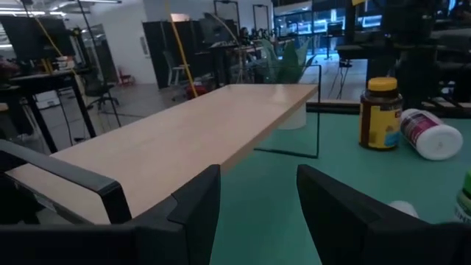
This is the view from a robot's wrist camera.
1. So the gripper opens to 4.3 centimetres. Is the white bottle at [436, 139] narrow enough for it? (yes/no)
No
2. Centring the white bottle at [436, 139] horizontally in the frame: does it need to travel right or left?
Left
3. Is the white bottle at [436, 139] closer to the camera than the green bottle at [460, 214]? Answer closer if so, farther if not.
Farther
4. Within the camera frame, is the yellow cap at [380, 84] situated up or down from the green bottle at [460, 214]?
Up
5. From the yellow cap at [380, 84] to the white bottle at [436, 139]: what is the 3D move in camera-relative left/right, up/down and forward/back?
6.4 centimetres right; 10.3 centimetres down; 5.1 centimetres back
